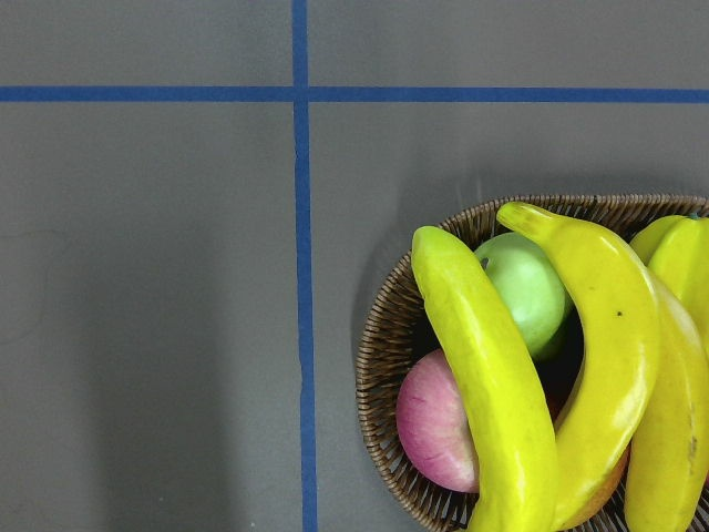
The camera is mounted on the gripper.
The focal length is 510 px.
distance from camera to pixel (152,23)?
about 0.339 m
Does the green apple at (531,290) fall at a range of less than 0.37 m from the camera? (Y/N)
Y
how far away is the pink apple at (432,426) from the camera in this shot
about 0.285 m
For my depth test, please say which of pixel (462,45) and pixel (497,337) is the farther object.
pixel (462,45)
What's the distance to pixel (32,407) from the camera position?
about 0.337 m
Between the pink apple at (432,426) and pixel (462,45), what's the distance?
about 0.254 m
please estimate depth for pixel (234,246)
about 0.346 m
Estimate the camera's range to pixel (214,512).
about 0.349 m
